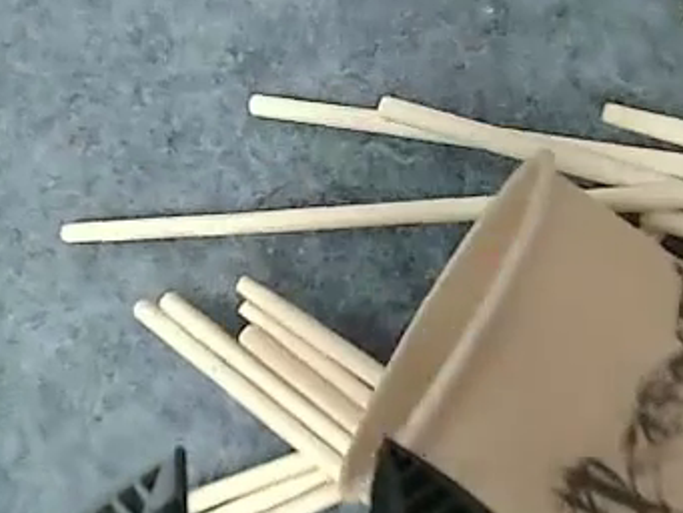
[request] How far is the point at [501, 37] from me, looking through this camera? Answer in a sentence.
[reply] It's 24.0 cm away.
[request] Guess how far the point at [29, 187] is from the lens. Tell me briefly.
[reply] Somewhere near 25.9 cm.
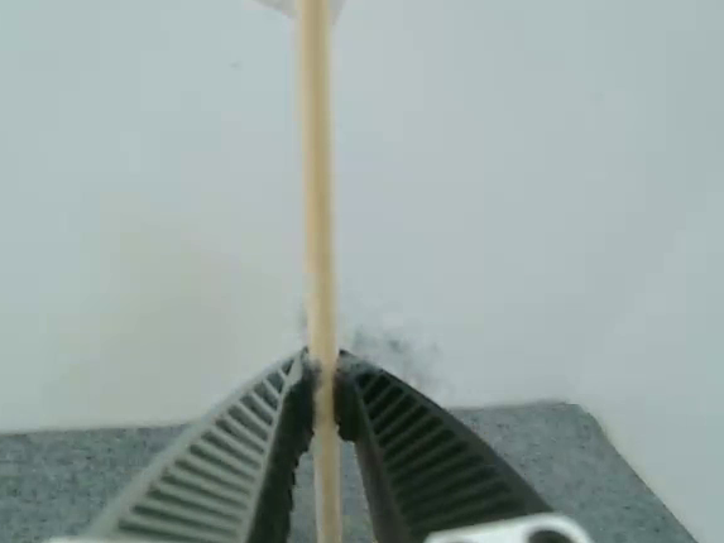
[request] How far is the point at [647, 287] from me, looking through this camera? Answer in a sentence.
[reply] It's 63.9 cm away.
[request] Guess how far the point at [614, 513] is from the lens. Tell me briefly.
[reply] Somewhere near 60.3 cm.
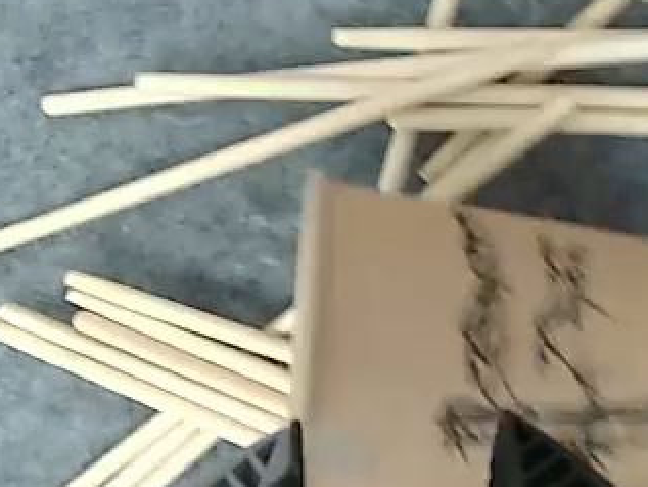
[request] How far is the point at [315, 41] from me, looking through this camera? Answer in a sentence.
[reply] It's 24.9 cm away.
[request] Guess how far the point at [309, 111] is from the lens. Tell me briefly.
[reply] Somewhere near 24.8 cm.
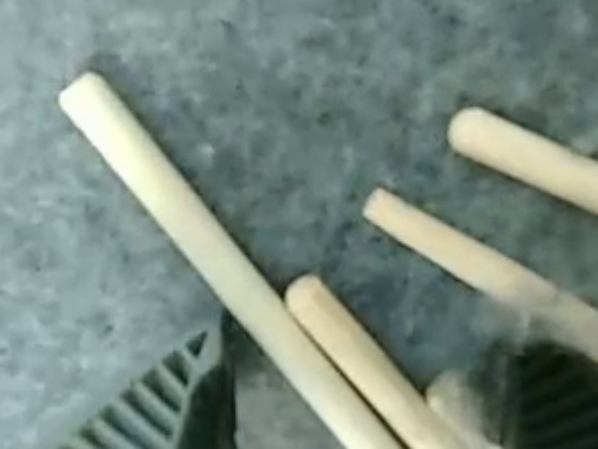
[request] How far is the point at [238, 317] from me, looking through this camera? Answer in a sentence.
[reply] It's 11.6 cm away.
[request] Guess how far the point at [190, 29] is from the lens. Tell me briefly.
[reply] Somewhere near 10.3 cm.
